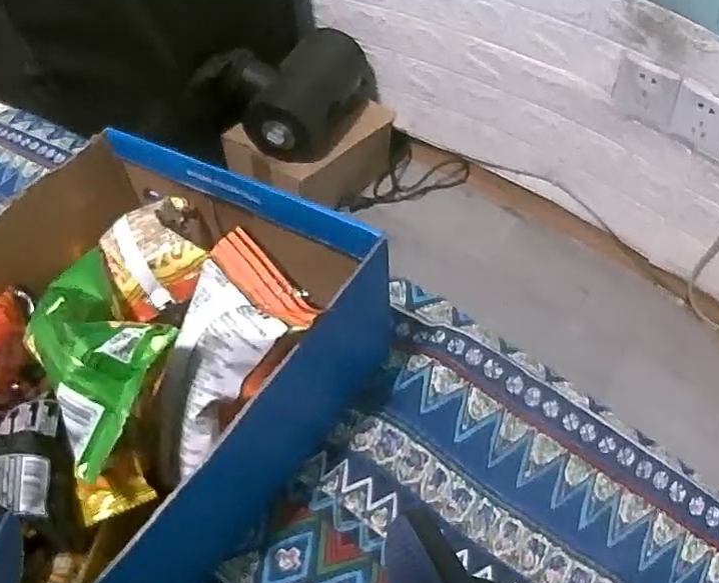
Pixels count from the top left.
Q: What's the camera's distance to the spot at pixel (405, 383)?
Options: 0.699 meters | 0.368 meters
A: 0.368 meters
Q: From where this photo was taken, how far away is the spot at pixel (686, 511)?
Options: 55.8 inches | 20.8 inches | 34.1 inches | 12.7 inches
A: 12.7 inches
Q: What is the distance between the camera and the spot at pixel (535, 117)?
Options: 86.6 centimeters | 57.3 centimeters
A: 86.6 centimeters
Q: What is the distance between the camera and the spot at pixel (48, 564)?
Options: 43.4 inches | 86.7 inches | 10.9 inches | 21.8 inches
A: 10.9 inches
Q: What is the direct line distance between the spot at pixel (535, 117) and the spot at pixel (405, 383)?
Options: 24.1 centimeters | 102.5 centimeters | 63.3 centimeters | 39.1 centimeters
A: 63.3 centimeters
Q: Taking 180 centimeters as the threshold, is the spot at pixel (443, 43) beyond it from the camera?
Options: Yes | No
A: No
